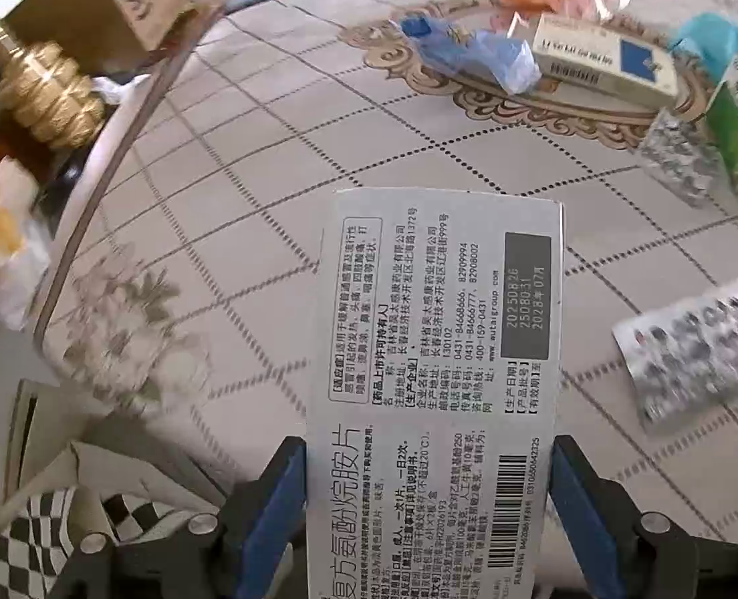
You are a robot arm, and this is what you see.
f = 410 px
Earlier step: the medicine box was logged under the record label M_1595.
**What's the distance to the blue-and-white box seen at (604,59) from the camera position in centimetres?**
25.9 centimeters

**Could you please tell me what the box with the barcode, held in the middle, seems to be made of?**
It seems to be made of thin cardboard.

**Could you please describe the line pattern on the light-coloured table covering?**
It has dark dotted lines that cross to form a diamond-shaped grid.

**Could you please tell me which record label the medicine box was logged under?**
M_1595

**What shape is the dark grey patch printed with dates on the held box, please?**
The dark grey patch is rectangular.

**I want the one farther from the camera, the flat white medicine card seen at (434,373) or the blue wrapper seen at (478,53).**
The blue wrapper

